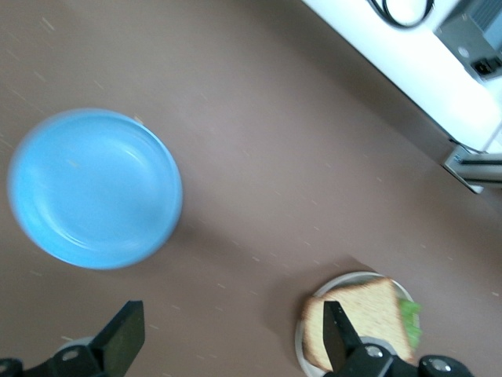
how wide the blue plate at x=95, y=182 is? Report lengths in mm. About 222 mm.
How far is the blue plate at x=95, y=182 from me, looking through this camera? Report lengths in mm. Around 398 mm.
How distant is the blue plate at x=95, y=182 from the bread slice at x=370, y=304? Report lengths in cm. Approximately 41.8 cm.
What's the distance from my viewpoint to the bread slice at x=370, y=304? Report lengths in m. Roughly 0.437 m from the viewpoint.
